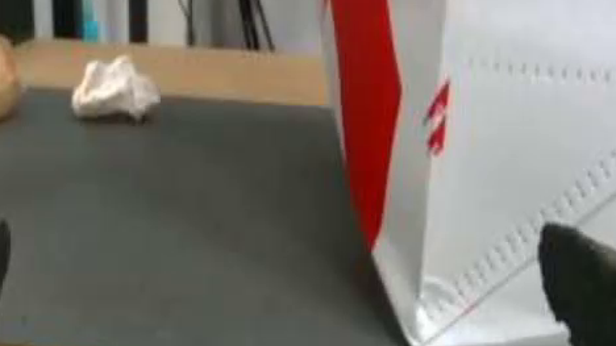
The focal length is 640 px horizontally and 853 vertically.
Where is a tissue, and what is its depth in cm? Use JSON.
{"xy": [112, 88], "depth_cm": 55.4}
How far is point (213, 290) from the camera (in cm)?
31.9
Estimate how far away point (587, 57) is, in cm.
23.5
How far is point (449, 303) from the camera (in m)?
0.263
